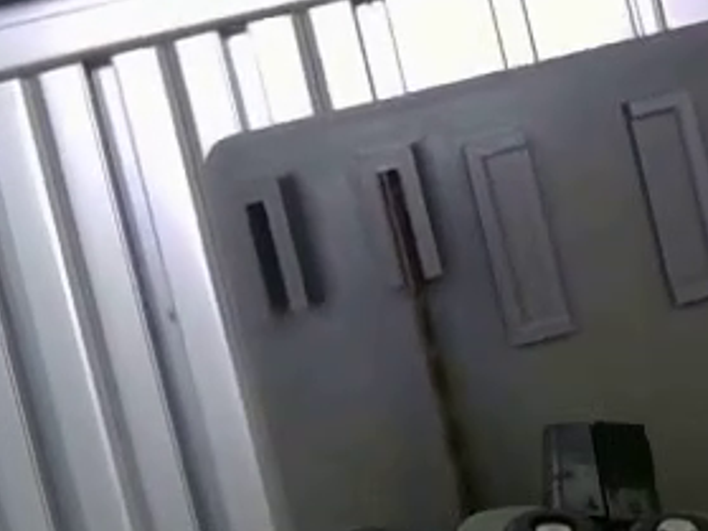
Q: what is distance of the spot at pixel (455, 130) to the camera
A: about 27.9 cm
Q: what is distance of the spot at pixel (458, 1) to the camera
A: about 28.4 cm
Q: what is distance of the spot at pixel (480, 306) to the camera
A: about 28.6 cm
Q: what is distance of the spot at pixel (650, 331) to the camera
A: about 28.2 cm
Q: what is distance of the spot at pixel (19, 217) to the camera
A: about 30.4 cm
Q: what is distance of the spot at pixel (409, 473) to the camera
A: about 29.4 cm
